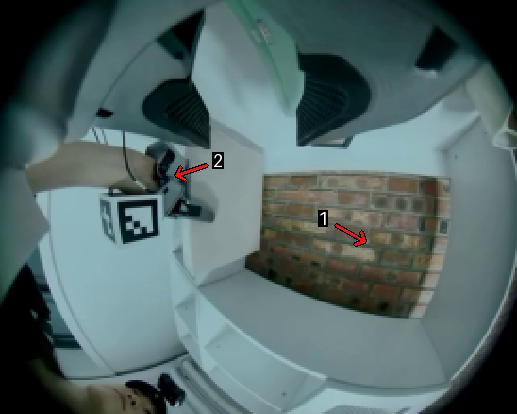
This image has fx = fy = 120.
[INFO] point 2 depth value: 0.182 meters
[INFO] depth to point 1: 0.308 meters
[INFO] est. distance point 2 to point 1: 0.528 meters
